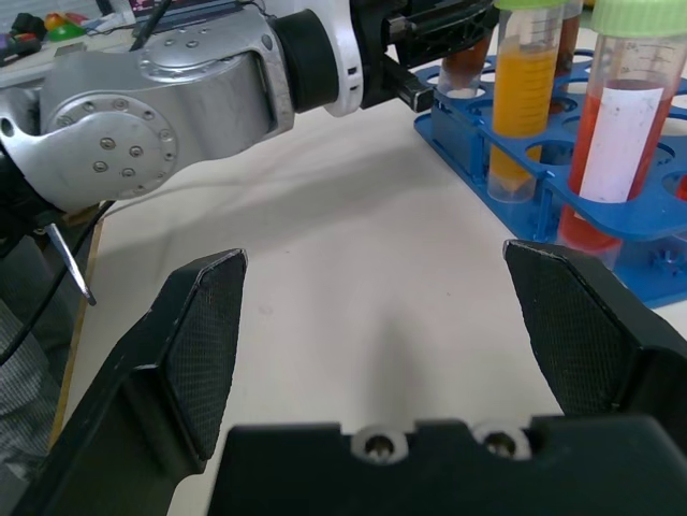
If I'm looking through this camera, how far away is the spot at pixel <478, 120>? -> Approximately 243 millimetres.
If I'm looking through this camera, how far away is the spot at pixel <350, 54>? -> Approximately 196 millimetres.
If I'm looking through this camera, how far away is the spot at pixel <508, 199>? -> Approximately 245 millimetres.
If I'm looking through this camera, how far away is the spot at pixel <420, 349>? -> Approximately 180 millimetres.
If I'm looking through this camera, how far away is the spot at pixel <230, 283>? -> Approximately 91 millimetres.
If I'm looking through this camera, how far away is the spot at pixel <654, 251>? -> Approximately 195 millimetres.
